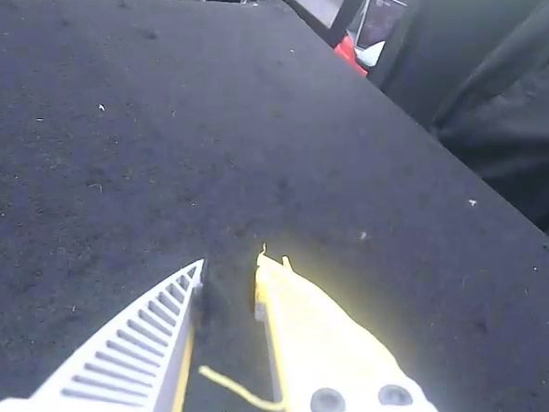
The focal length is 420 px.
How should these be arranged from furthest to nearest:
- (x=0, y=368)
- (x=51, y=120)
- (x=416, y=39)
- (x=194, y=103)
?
(x=416, y=39)
(x=194, y=103)
(x=51, y=120)
(x=0, y=368)

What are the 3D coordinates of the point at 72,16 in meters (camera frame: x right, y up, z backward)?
(-0.176, 0.165, -0.363)

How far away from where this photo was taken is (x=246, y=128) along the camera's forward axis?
0.350m

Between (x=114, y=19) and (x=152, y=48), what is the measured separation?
0.049 m

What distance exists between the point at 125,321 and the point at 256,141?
10.04 inches

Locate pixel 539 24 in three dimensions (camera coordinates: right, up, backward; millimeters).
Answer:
(290, 199, -474)

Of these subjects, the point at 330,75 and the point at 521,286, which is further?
the point at 330,75

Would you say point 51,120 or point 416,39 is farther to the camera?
point 416,39

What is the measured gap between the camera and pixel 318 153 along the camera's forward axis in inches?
14.36

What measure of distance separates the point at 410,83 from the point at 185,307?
24.50 inches

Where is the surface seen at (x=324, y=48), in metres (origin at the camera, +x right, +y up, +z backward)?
(0.061, 0.190, -0.515)

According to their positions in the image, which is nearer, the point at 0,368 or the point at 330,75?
the point at 0,368

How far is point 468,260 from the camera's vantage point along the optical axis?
1.132 ft

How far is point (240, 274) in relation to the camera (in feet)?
0.825

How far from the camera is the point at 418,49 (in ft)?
2.039

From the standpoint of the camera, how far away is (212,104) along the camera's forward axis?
353 millimetres

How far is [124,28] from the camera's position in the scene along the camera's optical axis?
38.1 cm

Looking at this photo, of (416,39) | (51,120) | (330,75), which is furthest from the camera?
(416,39)

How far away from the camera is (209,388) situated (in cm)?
20.2

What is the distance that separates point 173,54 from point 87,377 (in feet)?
1.146

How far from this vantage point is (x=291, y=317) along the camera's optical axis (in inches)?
4.15

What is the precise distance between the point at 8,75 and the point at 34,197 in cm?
11.3

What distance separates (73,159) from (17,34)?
14.1cm
